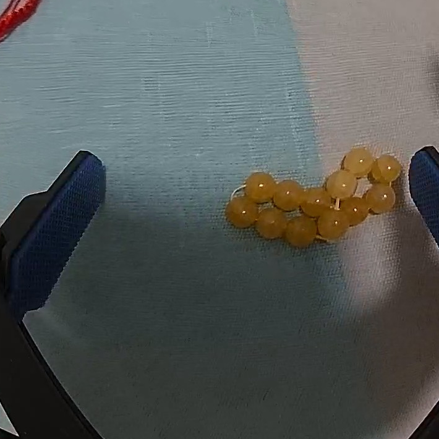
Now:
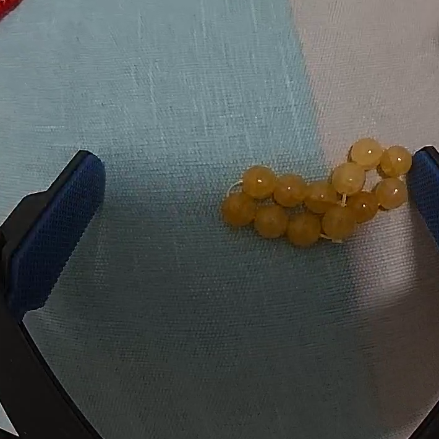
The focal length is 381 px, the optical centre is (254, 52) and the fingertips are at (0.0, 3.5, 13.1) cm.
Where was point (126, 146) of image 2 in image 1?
[133, 151]
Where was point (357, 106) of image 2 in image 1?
[352, 118]
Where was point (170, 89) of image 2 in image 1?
[177, 99]
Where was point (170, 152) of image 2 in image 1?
[176, 158]
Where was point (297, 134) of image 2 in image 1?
[296, 144]
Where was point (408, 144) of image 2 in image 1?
[398, 154]
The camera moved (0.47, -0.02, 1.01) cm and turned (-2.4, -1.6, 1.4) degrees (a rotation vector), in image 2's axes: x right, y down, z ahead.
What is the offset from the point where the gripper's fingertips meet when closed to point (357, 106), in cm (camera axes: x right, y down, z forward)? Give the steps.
Match in image 1: (352, 118)
Lens distortion: small
Without the rotation = (352, 118) rotated by (2.4, 1.6, -1.4) degrees = (364, 100)
Parallax in x = 364 - 357 = 7 px, too small to triangulate
Depth ≈ 12.5 cm
Right of the camera = (x - centre x) * depth / focal length = (357 - 254) * 12.5 / 381 = 3.4 cm
Down from the camera = (y - centre y) * depth / focal length = (106 - 52) * 12.5 / 381 = 1.8 cm
From the fingertips = (right, down, depth) - fingertips = (3.4, 1.8, 12.5) - (0.0, 3.5, 13.1) = (3.4, -1.7, -0.6) cm
Between the fingers? maybe
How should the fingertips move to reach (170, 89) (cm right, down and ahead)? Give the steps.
Match in image 1: (177, 99)
Lens distortion: small
Without the rotation = (177, 99) rotated by (2.4, 1.6, -1.4) degrees = (189, 84)
Parallax in x = 189 - 170 = 19 px
Pixels from centre = 189 - 254 = -65 px
Depth = (focal length * move right - pixels from centre * move ahead) / parallax = (381 * 0.47 - (-65) * 1.01) / 19 = (179.07 - (-65.65)) / 19 = 244.72 / 19 = 12.9 cm
Right of the camera = (x - centre x) * depth / focal length = (170 - 254) * 12.9 / 381 = -2.8 cm
Down from the camera = (y - centre y) * depth / focal length = (89 - 52) * 12.9 / 381 = 1.3 cm
From the fingertips = (right, down, depth) - fingertips = (-2.8, 1.3, 12.9) - (0.0, 3.5, 13.1) = (-2.8, -2.2, -0.2) cm
Between the fingers? no
